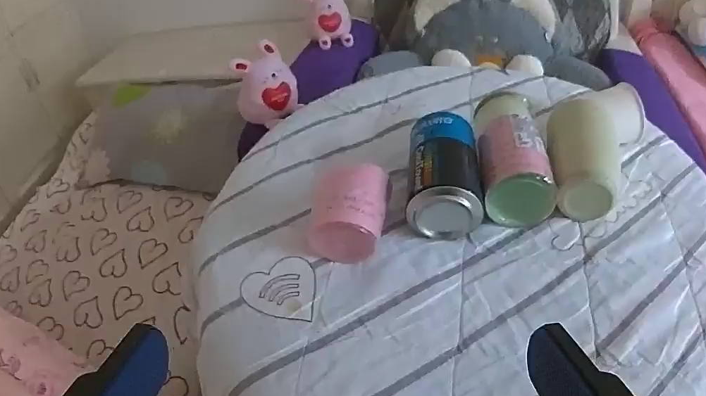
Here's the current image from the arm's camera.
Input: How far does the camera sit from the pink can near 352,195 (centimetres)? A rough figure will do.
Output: 34cm
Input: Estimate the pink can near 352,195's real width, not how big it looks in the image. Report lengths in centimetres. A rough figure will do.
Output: 6cm
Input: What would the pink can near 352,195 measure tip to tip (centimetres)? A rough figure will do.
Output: 8cm
